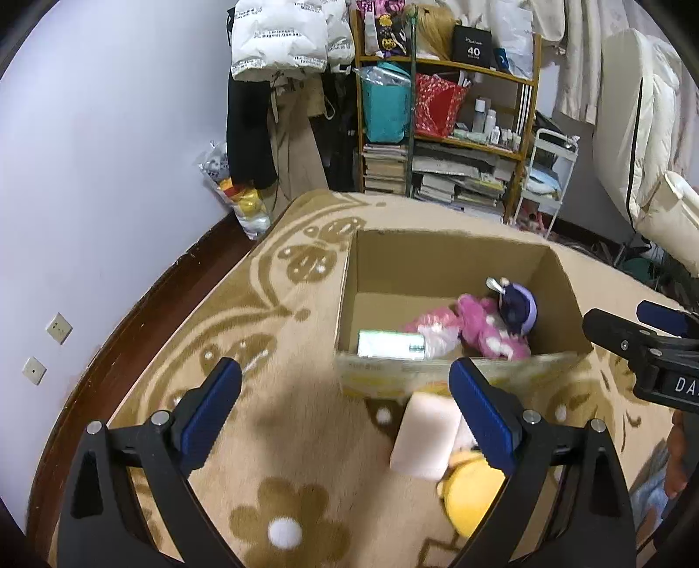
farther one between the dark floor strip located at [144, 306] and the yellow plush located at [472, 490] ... The dark floor strip
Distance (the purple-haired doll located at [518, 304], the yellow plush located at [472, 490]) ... 191mm
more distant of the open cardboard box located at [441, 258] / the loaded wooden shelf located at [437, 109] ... The loaded wooden shelf
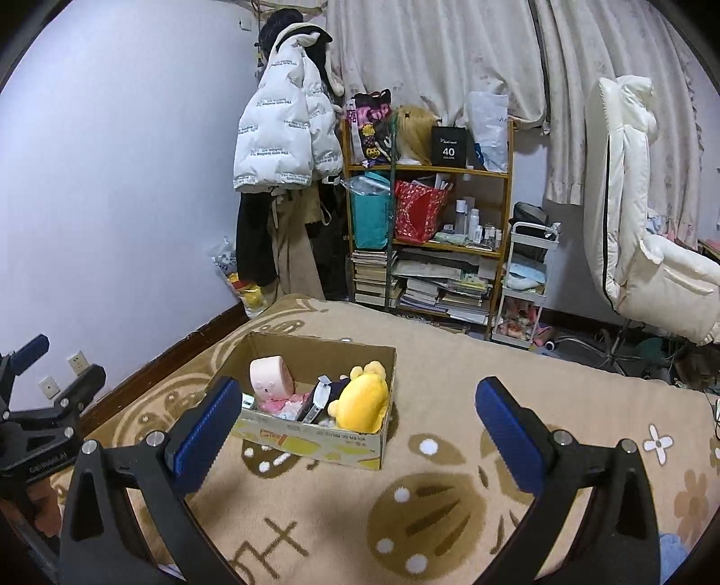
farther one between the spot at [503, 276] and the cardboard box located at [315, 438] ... The spot at [503, 276]
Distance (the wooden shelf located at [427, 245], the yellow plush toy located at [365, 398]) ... 944mm
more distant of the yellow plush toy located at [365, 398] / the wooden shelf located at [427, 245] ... The wooden shelf
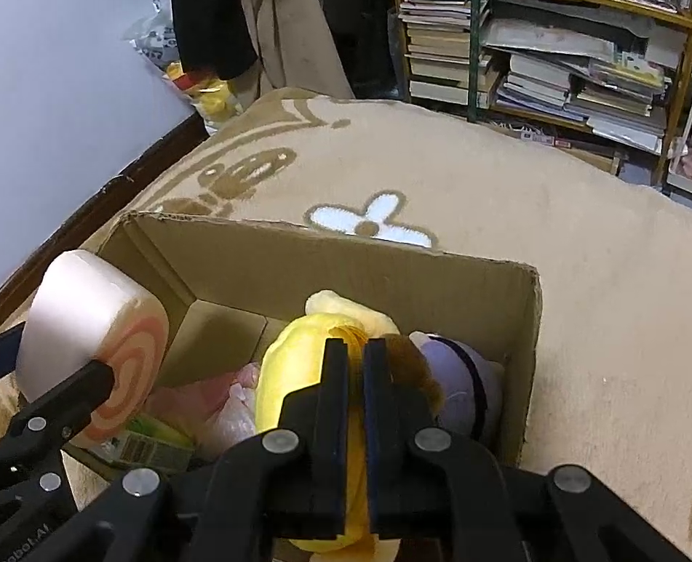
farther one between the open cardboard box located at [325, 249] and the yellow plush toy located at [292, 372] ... The open cardboard box
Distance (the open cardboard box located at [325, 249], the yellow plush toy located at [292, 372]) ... 102mm
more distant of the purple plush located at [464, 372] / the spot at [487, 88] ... The spot at [487, 88]
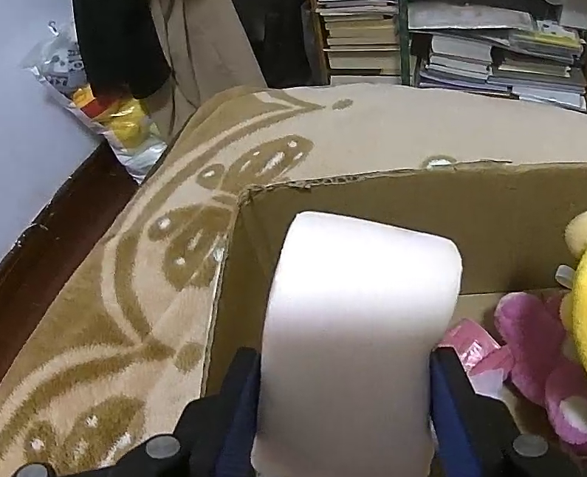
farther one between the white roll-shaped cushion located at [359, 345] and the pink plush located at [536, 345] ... The pink plush
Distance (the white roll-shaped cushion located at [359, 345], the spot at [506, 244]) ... 164mm
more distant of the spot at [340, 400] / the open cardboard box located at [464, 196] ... The open cardboard box located at [464, 196]
